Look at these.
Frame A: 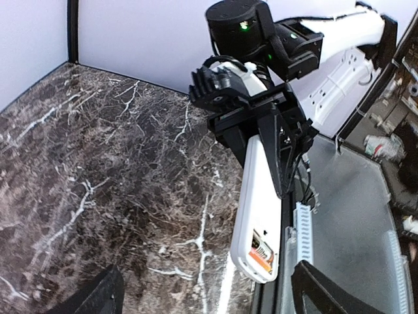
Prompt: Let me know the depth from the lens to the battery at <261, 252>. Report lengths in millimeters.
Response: 143

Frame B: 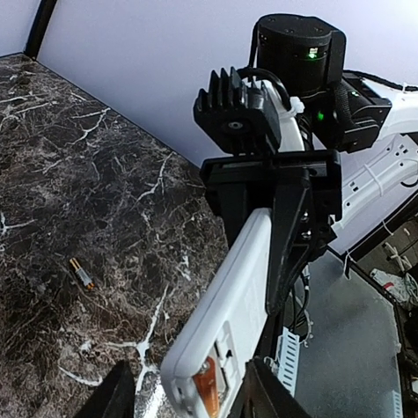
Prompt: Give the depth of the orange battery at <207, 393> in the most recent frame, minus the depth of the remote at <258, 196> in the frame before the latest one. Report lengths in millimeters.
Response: -57

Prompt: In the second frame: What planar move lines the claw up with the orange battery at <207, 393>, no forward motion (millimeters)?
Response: 7 to the right, 20 down

